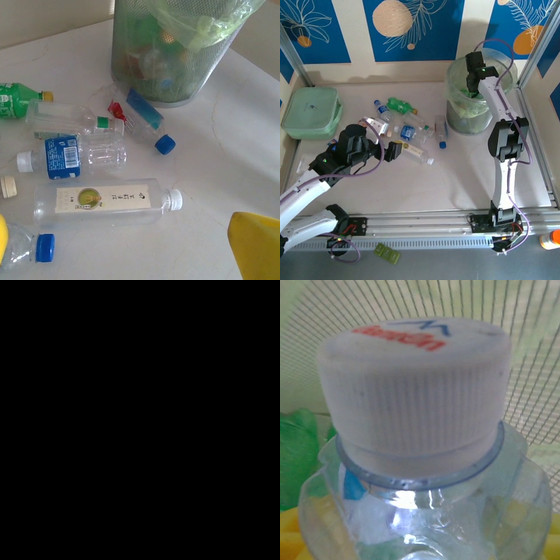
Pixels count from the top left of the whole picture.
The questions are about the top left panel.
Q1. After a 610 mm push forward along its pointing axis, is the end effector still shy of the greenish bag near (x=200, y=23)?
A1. no

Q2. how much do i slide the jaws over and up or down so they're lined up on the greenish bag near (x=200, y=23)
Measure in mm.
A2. Jog 118 mm right and 80 mm up.

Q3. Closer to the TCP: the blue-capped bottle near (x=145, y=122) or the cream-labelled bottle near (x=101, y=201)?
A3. Go with the cream-labelled bottle.

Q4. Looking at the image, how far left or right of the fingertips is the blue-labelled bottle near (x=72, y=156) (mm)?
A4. From here, 61 mm left.

